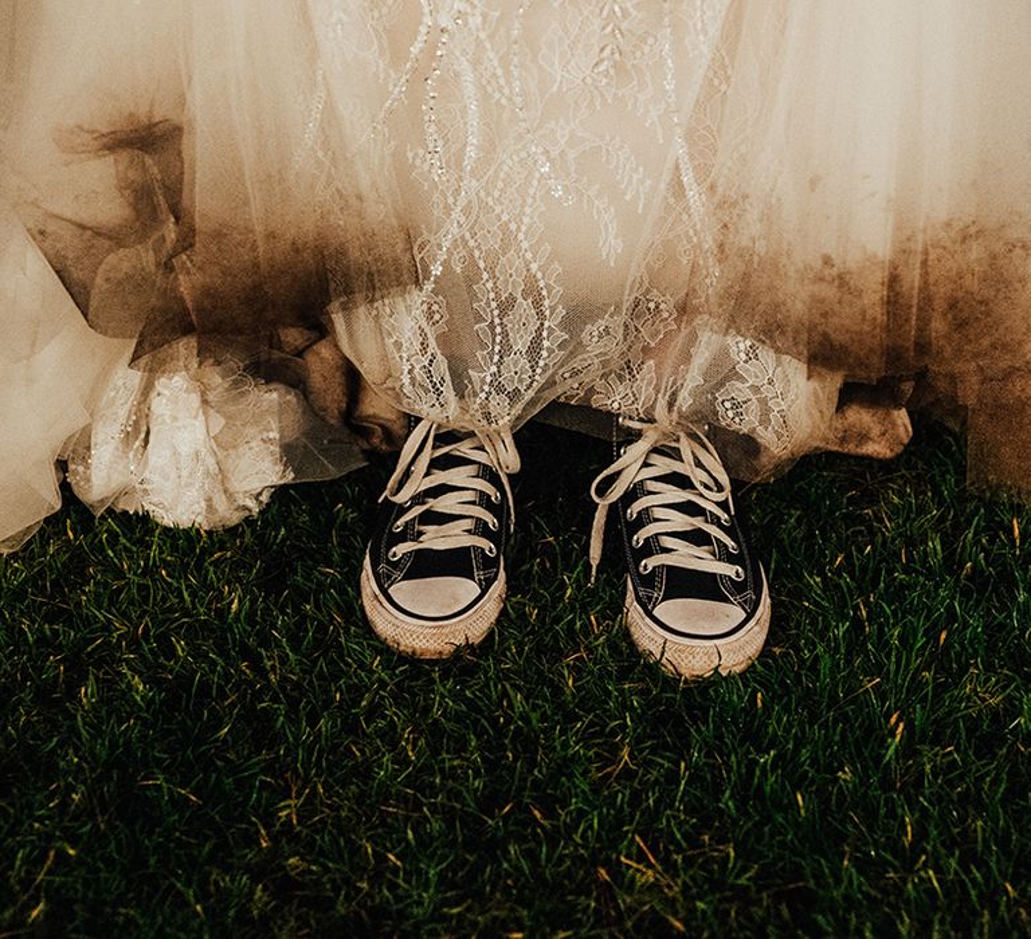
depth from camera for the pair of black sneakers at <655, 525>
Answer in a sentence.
In this image, the depth of the pair of black sneakers at <655, 525> is roughly 107.2 cm.
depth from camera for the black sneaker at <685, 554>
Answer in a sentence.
In this image, the depth of the black sneaker at <685, 554> is roughly 105.3 cm.
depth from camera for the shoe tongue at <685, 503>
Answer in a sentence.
In this image, the depth of the shoe tongue at <685, 503> is roughly 110.0 cm.
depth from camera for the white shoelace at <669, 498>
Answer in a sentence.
In this image, the depth of the white shoelace at <669, 498> is roughly 108.6 cm.
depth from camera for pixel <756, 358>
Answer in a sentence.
In this image, the depth of pixel <756, 358> is roughly 100.9 cm.
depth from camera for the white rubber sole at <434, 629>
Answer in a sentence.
In this image, the depth of the white rubber sole at <434, 629> is roughly 101.8 cm.
